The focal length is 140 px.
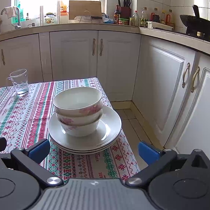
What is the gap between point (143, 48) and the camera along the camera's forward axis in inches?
42.14

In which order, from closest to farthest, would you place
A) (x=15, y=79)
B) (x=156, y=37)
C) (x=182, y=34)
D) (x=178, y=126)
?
(x=15, y=79) → (x=182, y=34) → (x=178, y=126) → (x=156, y=37)

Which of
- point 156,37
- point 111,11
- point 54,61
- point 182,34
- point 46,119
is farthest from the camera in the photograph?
point 111,11

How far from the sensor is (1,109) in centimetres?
42.3

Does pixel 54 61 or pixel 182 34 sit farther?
pixel 54 61

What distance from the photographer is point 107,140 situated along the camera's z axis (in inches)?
12.06

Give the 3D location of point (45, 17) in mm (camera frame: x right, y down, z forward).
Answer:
(-599, -927, 1136)

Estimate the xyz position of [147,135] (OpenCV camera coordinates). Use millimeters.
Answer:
(368, 262, 1147)

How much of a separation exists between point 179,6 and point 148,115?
1226 mm

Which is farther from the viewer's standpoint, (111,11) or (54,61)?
(111,11)

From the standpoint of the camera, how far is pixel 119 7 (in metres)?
1.23

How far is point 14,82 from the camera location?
1.577 feet

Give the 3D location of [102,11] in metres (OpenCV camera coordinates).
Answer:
(-0.002, -1.058, 1.301)

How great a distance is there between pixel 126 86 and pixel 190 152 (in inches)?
33.63

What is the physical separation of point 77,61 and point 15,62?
0.54 m

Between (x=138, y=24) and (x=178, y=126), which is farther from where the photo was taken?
(x=138, y=24)

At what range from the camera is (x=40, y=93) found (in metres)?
0.54

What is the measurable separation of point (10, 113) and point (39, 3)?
1423 millimetres

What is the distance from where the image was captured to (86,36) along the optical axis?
0.98 m

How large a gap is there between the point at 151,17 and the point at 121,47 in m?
0.54

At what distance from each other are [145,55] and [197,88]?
58.6 cm

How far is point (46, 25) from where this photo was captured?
0.82 metres

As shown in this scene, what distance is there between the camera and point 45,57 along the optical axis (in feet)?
3.25
